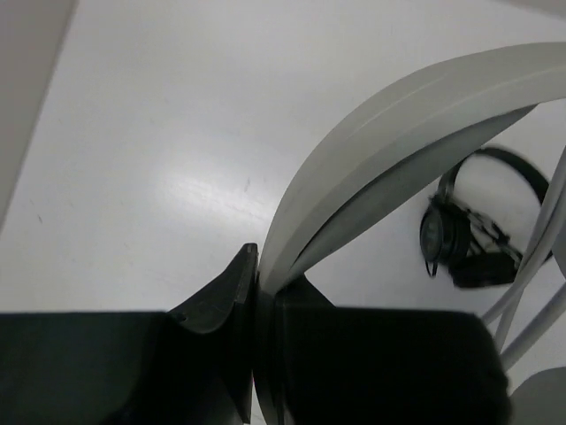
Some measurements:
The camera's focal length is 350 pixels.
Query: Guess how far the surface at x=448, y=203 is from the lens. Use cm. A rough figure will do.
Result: 38
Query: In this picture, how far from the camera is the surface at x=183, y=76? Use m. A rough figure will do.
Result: 0.46
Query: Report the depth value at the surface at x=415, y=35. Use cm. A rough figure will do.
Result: 44
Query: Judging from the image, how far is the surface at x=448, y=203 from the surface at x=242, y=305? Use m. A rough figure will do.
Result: 0.36
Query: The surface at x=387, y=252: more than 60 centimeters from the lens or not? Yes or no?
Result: no
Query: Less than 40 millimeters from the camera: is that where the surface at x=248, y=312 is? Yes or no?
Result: no
